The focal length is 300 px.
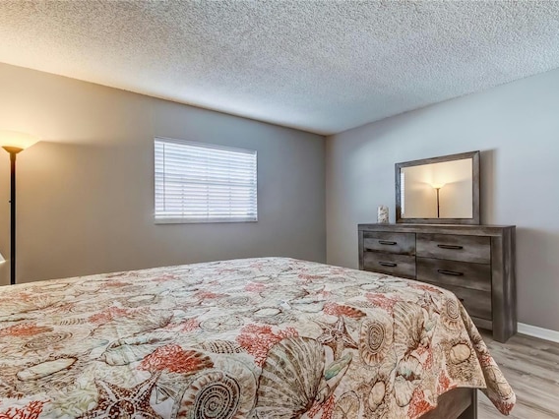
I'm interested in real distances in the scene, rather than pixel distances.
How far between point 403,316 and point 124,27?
2412mm

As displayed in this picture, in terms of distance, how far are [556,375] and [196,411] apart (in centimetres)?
255

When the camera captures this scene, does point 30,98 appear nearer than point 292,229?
Yes

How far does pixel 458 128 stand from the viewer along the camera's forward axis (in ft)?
10.7

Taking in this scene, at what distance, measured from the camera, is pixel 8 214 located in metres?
2.54

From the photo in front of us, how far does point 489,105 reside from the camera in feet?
9.89

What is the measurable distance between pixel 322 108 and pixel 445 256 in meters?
2.10

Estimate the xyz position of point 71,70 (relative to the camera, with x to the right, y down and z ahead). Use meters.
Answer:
(-1.82, -1.22, 2.63)

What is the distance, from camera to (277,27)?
203 cm

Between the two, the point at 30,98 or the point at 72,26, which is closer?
the point at 72,26

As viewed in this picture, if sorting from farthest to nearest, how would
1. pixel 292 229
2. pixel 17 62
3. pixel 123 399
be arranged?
pixel 292 229 → pixel 17 62 → pixel 123 399

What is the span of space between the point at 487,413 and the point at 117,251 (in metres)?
3.15

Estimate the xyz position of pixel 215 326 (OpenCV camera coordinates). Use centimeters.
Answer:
(-21, 38, 97)

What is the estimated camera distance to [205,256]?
11.5ft

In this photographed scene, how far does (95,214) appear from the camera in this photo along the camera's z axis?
290cm

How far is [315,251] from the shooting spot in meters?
4.59

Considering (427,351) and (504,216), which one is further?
(504,216)

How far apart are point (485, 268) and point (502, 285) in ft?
0.59

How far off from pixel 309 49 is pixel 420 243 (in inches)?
84.5

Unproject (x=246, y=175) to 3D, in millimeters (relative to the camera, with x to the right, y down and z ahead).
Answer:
(-434, -447, 3937)

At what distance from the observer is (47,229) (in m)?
2.68

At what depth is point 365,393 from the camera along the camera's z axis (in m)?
0.98

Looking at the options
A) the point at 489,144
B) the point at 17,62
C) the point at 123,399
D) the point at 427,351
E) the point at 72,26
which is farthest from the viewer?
the point at 489,144
